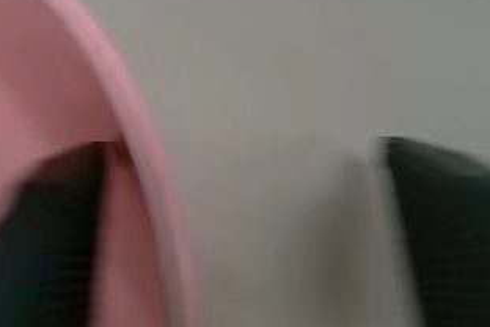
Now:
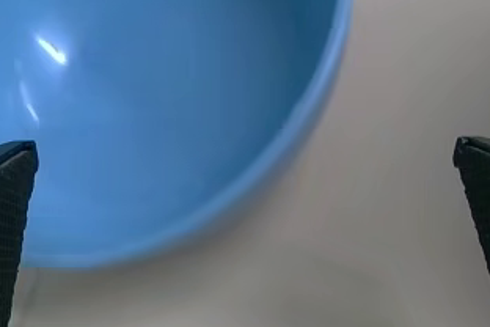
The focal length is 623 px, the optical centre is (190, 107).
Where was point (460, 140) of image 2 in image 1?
on the gripper
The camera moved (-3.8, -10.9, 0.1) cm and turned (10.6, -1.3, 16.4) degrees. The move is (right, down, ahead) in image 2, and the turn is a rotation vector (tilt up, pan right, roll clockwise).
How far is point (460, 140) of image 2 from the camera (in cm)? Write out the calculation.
Match in image 1: it moves with the camera, so can't triangulate
Depth ≈ 10.2 cm
